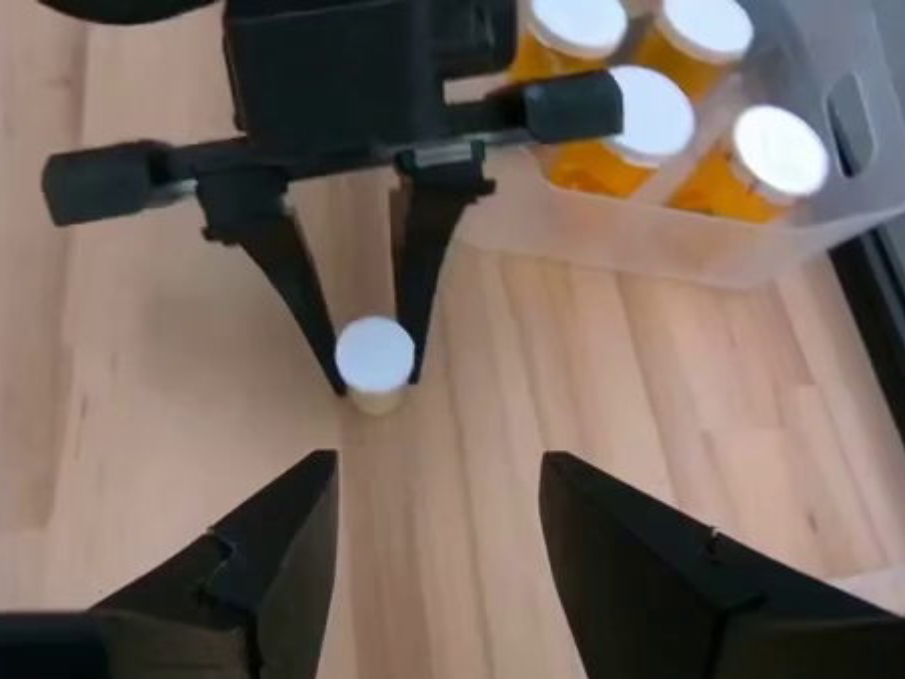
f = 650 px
In an upside-down mirrored copy of this picture, flipped only top to bottom, which half holds the bottle at 761,171: left or right?
right

Should a stitched panorama frame go on the right or left edge to reveal more space on the side of the gripper opposite the bottle at 761,171?
left

If the camera pans left, will the white cap at 659,121 drift toward the middle of the frame?
no

